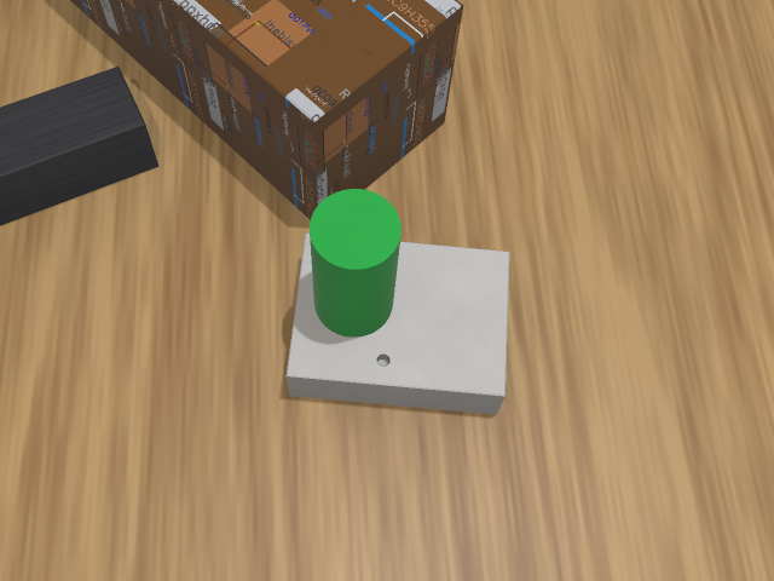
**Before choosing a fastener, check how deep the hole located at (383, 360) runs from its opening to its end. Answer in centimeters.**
0.6

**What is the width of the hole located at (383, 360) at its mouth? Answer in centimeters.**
0.5

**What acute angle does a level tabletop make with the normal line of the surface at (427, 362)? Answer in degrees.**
90

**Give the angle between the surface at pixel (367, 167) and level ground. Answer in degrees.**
90

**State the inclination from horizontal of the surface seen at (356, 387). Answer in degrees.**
89

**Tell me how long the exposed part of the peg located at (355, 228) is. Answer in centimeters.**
5.9

